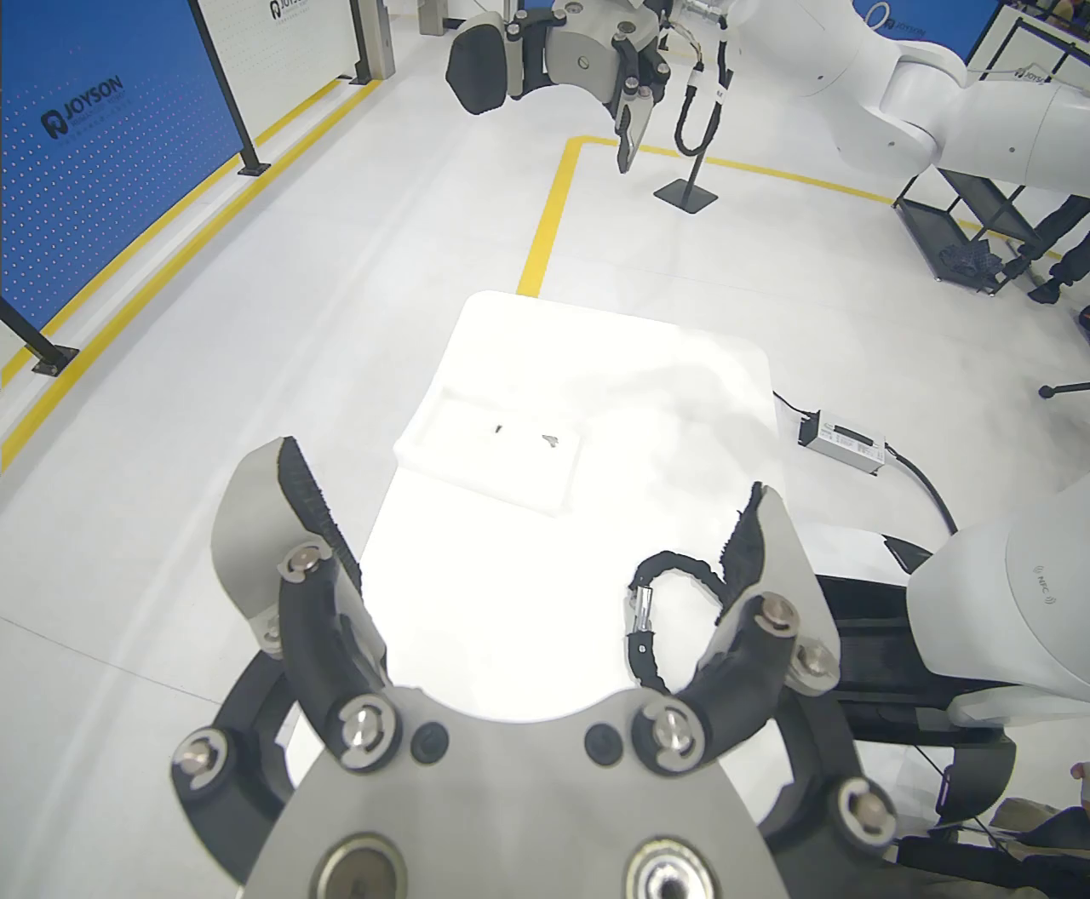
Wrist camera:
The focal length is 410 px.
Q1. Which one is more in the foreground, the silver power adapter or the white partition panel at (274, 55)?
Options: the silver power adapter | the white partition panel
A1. the silver power adapter

